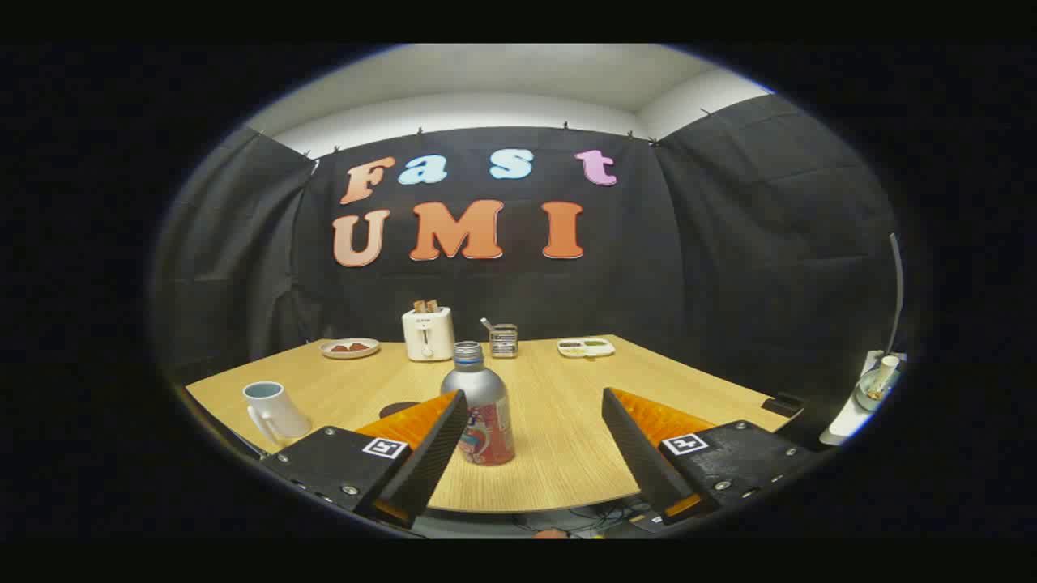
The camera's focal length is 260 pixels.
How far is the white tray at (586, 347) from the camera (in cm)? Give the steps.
True size ≈ 17.9 cm
Edges: (557, 348), (615, 348)
Size in pixels = 615 - 557 = 58 px
Distance = focal length · true size / size in pixels = 260 · 17.9 / 58 = 80.2 cm
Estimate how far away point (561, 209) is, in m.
1.003
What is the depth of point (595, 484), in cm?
20.0
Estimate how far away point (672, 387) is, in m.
0.448
